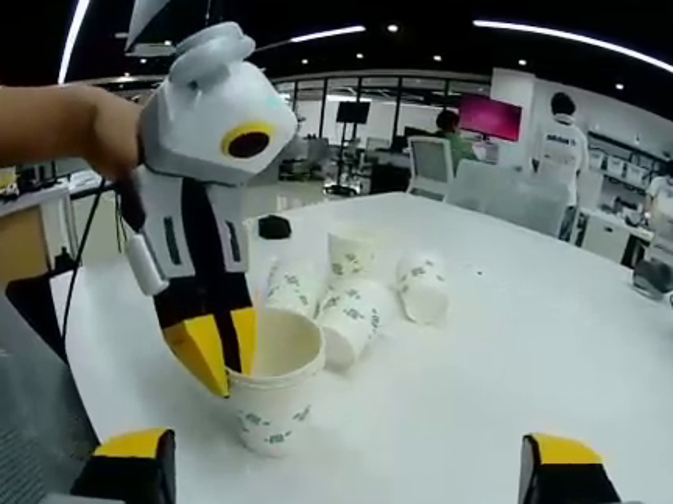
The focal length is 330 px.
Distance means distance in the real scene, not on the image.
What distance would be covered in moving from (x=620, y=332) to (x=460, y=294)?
316mm

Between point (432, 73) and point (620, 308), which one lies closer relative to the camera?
point (620, 308)

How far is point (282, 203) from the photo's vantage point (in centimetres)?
406.8

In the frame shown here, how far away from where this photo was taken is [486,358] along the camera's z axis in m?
0.334

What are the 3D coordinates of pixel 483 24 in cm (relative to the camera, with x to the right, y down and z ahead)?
(160.3, -260.7, 276.0)

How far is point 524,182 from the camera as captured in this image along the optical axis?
101.0cm

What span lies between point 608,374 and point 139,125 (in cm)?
54.3

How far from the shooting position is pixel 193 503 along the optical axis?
0.155 metres

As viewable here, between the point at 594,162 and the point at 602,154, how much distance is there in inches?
7.56

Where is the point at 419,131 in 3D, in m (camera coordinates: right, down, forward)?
(1.269, -1.887, 4.748)

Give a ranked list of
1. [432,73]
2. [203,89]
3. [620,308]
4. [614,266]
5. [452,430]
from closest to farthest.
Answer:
[203,89] < [452,430] < [620,308] < [614,266] < [432,73]

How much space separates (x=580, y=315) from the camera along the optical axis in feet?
1.459

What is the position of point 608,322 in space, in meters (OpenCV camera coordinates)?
(0.481, 0.114, 0.426)

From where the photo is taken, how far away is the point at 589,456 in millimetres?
60

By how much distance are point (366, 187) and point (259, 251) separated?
4444mm

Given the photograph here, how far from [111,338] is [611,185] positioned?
532.7cm

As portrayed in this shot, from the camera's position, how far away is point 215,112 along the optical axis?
0.477ft

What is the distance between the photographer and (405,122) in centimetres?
515.1

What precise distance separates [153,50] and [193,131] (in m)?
5.552

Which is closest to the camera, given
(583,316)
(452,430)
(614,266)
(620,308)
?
(452,430)

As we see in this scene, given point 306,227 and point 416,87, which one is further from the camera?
point 416,87

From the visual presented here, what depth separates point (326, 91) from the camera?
5356 mm

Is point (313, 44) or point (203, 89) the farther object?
point (313, 44)
